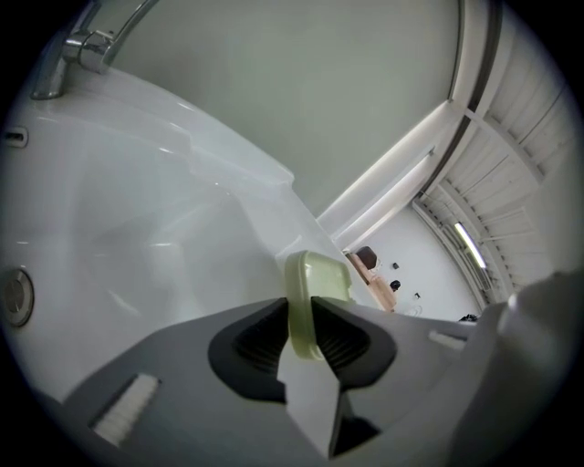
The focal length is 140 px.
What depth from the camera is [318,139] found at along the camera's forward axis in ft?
1.589

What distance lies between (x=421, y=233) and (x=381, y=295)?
2.544 meters

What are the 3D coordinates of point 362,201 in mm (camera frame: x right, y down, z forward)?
(530, -232, 988)

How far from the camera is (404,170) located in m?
0.862

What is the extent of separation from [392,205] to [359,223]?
54.1 cm

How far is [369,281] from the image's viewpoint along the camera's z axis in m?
1.661

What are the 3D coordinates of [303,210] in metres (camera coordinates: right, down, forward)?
(0.023, -0.052, 0.339)

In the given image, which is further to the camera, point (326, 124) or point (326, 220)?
point (326, 220)

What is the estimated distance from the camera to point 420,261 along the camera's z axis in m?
2.850

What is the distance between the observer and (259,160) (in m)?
0.293

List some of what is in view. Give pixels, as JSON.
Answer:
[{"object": "dish", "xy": [314, 285]}]

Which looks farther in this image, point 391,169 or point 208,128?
point 391,169

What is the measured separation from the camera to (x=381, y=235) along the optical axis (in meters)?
3.413

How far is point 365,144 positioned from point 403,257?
3.714 metres

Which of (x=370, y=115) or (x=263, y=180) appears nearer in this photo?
(x=263, y=180)

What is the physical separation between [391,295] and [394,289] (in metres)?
0.503

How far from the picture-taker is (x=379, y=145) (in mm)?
735

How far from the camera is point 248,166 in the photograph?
0.276 m
